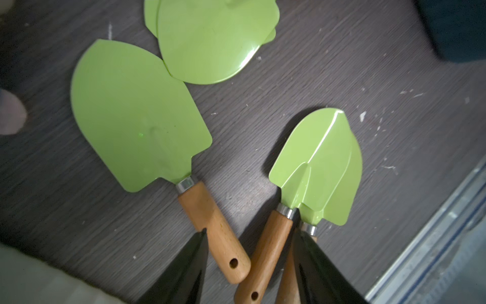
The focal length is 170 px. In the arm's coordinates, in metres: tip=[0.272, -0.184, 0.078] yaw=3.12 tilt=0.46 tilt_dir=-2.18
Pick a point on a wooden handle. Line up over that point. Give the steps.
Wooden handle: pixel (196, 201)
Going straight down, the gripper lands at: (229, 198)
Gap right in the image ≈ -0.028 m
Gap up in the image ≈ 0.009 m
Image right, in the arm's axes = (cos(yaw), sin(yaw)) = (cos(3.12), sin(3.12)) = (-1.000, 0.022)
Image up, in the arm's axes = (-sin(yaw), cos(yaw)) = (-0.022, -1.000)
Move = gap right × image right + gap up × image up = -0.028 × (-1.000, 0.022) + 0.009 × (-0.022, -1.000) = (0.028, -0.010) m
New position = tip + move = (0.272, -0.184) + (0.028, -0.010) = (0.300, -0.194) m
Distance to move = √(0.028² + (-0.010)²) = 0.030 m
Lined up before moving (within 0.02 m)? 0.030 ≥ 0.02, so no
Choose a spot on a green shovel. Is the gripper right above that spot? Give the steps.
Green shovel: pixel (139, 119)
Going straight down, the gripper lands at: (229, 198)
Gap right in the image ≈ -0.067 m
Gap up in the image ≈ 0.066 m
Image right, in the arm's axes = (cos(yaw), sin(yaw)) = (cos(3.12), sin(3.12)) = (-1.000, 0.022)
Image up, in the arm's axes = (-sin(yaw), cos(yaw)) = (-0.022, -1.000)
Move = gap right × image right + gap up × image up = -0.067 × (-1.000, 0.022) + 0.066 × (-0.022, -1.000) = (0.066, -0.067) m
New position = tip + move = (0.272, -0.184) + (0.066, -0.067) = (0.338, -0.251) m
Distance to move = √(0.066² + (-0.067)²) = 0.094 m
Lined up (within 0.02 m)? 0.094 ≥ 0.02, so no
